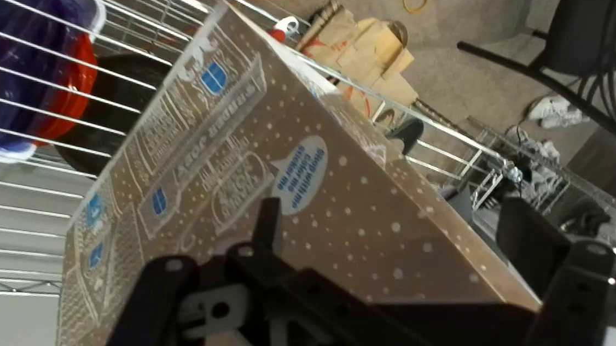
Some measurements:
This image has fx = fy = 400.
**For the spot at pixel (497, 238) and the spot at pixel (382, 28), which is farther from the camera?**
Looks like the spot at pixel (382, 28).

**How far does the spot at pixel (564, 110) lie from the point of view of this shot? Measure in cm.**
Close to 238.7 centimetres.

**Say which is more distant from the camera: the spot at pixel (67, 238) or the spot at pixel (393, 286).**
The farther one is the spot at pixel (67, 238).

